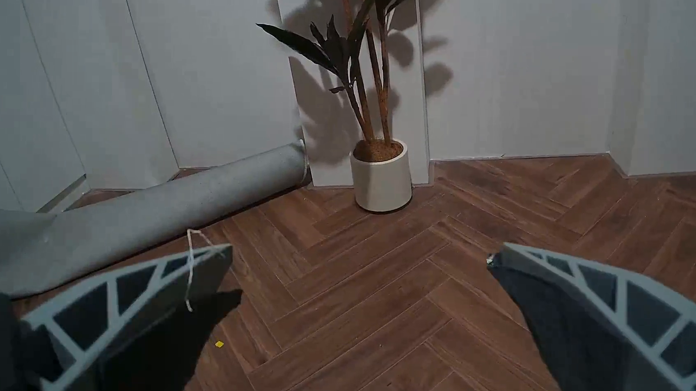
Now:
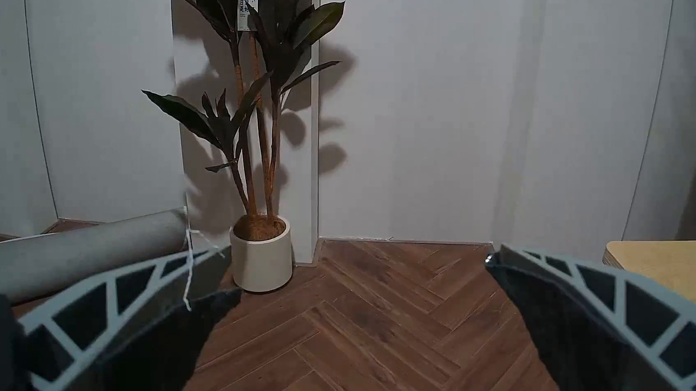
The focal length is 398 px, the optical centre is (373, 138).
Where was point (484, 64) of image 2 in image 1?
out of view
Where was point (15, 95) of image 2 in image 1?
[123, 55]
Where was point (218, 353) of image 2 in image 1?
[357, 268]
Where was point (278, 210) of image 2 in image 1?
[393, 133]
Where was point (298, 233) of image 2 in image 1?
[414, 154]
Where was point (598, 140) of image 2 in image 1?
out of view
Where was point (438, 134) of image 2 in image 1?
[548, 41]
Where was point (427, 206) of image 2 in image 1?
[539, 119]
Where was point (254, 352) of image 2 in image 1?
[391, 264]
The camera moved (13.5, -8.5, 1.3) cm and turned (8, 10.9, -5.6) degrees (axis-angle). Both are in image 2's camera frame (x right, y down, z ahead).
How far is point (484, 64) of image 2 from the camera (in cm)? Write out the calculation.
Match in image 1: out of view, so can't triangulate
Depth by eye ≈ 156.4 cm
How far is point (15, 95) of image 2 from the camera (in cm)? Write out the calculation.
Match in image 1: (123, 55)
Lens distortion: too large to triangulate
Depth by eye ≈ 147.0 cm
